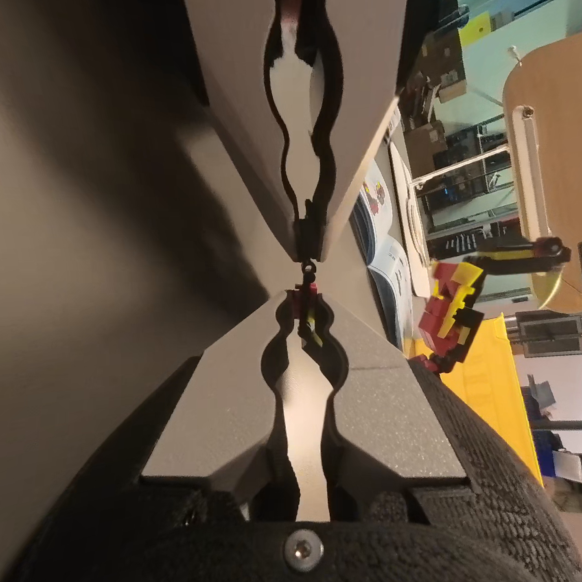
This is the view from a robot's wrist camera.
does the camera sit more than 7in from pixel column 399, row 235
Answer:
yep
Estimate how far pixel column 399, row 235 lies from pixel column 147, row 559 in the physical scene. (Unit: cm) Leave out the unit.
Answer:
44.8
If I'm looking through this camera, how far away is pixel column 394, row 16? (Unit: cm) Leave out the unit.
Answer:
10.2
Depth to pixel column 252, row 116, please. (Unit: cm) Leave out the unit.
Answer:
11.1
